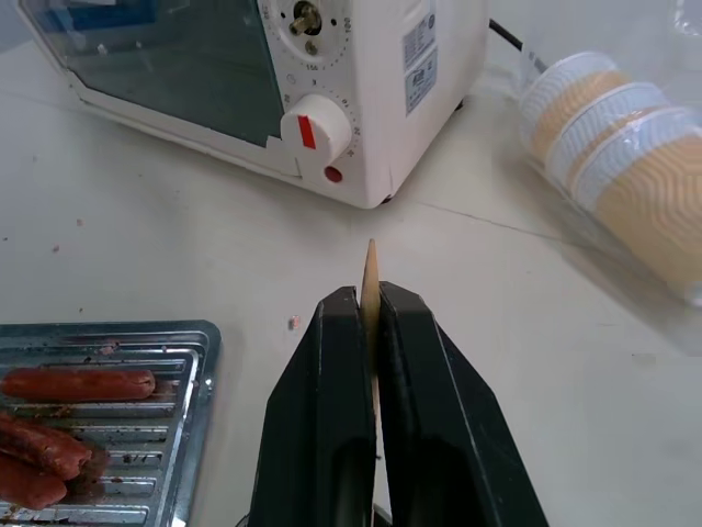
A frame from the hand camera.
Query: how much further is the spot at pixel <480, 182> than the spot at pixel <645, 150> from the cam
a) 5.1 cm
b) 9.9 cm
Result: b
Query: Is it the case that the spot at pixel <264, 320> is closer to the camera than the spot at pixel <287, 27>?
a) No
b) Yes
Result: a
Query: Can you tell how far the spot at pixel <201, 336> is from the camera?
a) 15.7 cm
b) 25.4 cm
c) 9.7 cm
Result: b
